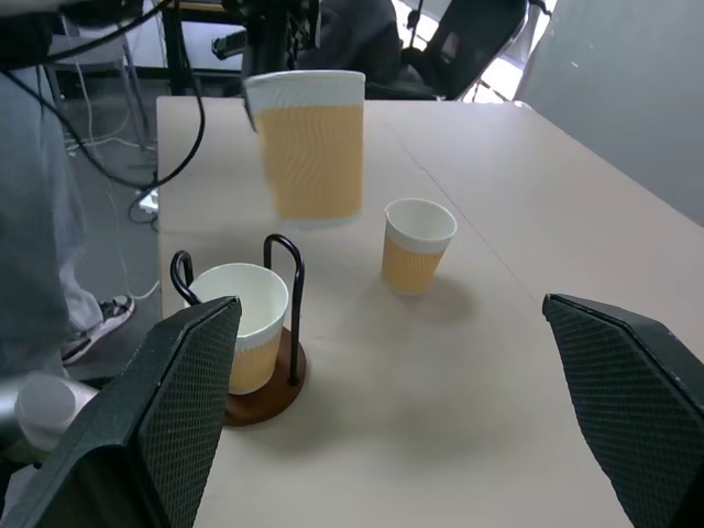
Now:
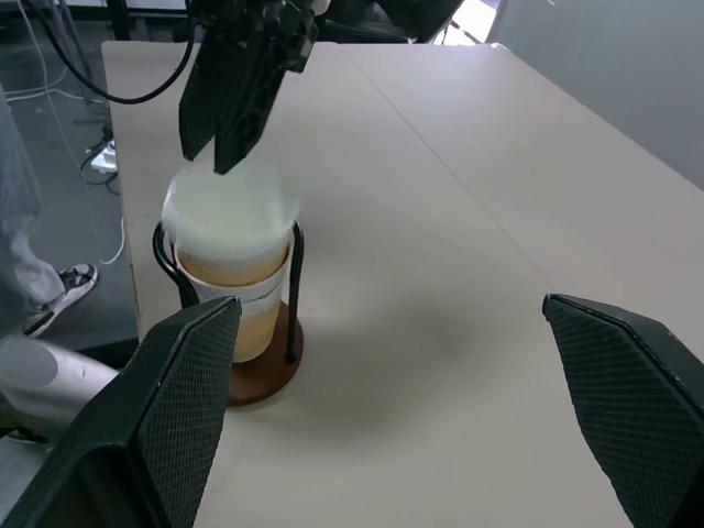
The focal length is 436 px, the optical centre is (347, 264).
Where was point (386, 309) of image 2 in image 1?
[391, 343]
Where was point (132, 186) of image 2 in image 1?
[168, 220]
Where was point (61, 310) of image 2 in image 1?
[97, 338]
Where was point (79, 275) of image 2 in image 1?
[117, 306]
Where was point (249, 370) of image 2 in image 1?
[254, 389]
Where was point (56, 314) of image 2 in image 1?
[93, 341]
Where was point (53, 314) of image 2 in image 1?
[90, 341]
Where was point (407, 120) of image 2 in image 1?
[427, 170]
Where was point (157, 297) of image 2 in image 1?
hidden
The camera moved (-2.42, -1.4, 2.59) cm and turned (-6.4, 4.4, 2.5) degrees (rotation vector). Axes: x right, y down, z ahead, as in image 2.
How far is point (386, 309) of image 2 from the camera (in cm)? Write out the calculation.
In image 1: (391, 343)
Lens distortion: small
Without the rotation = (391, 343) rotated by (6.4, -4.4, -2.5) degrees = (359, 292)
Shift in x = 359 - 386 = -27 px
Pixels from centre = 359 - 347 = 12 px
Depth = (focal length * move right - pixels from centre * move ahead) / shift = (436 * (-2.42) - 12 * 2.59) / (-27) = (-1055.12 - 31.08) / (-27) = -1086.2 / (-27) = 40.2 cm
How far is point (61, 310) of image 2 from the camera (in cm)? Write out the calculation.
In image 1: (97, 338)
Lens distortion: small
Without the rotation = (97, 338) rotated by (6.4, -4.4, -2.5) degrees = (57, 303)
Shift in y = 303 - 310 = -7 px, too small to triangulate
Estimated depth ≈ 114.4 cm
